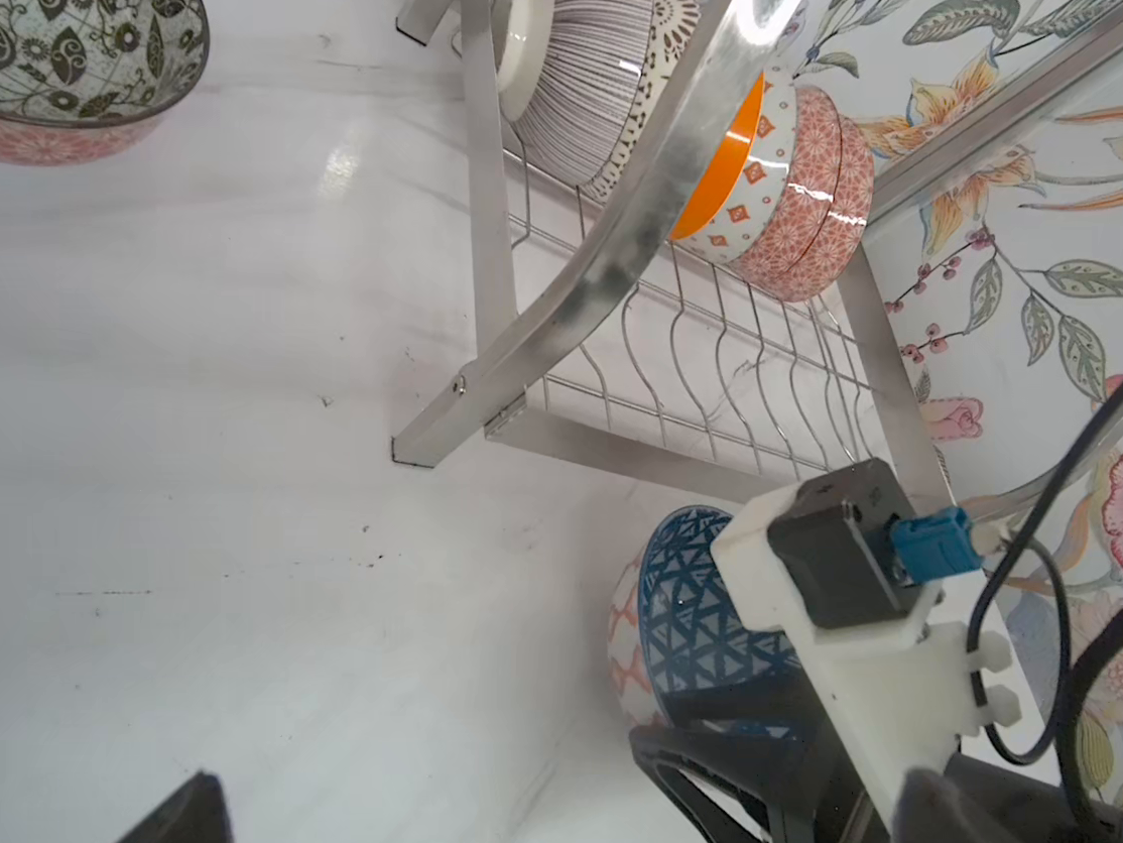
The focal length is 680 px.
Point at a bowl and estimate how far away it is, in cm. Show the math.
Position in the image: (572, 118)
Edges: (541, 52), (642, 69)
Apparent size = sqrt((642 - 541)^2 + (69 - 52)^2) = 102 px
Real size ≈ 4.8 cm
Depth = focal length * real size / apparent size = 680 * 4.8 / 102 = 32.0 cm
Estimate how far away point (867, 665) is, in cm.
17.8
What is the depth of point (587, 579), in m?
0.332
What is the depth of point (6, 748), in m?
0.182
